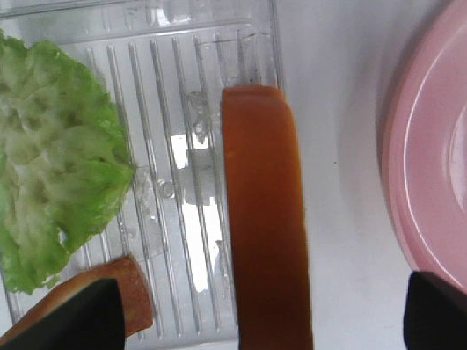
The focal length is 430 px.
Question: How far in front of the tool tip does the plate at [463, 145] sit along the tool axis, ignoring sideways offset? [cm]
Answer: The along-axis distance from the fingertips to the plate at [463, 145] works out to 12.4 cm.

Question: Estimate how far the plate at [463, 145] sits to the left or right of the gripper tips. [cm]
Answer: Taken left-right from the claw, the plate at [463, 145] is located 11.0 cm to the right.

